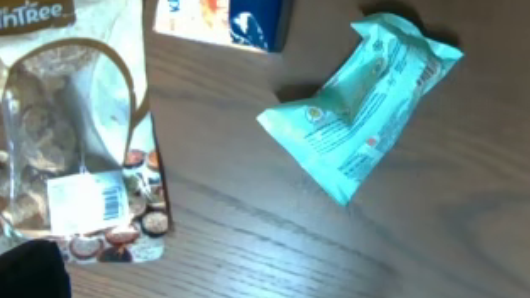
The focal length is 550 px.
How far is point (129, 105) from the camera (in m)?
0.389
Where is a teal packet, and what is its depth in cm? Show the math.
Position in the image: (339, 129)
Edges: (299, 163), (425, 38)
Size in the image = sqrt((425 - 299)**2 + (163 - 38)**2) = 177 px
Actual size ~ 11.5 cm
Depth = focal length * actual size / size in the image = 550 * 11.5 / 177 = 35.7 cm
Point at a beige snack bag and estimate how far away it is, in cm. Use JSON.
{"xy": [29, 33], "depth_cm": 35.3}
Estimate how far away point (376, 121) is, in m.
0.345
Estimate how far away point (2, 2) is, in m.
0.360
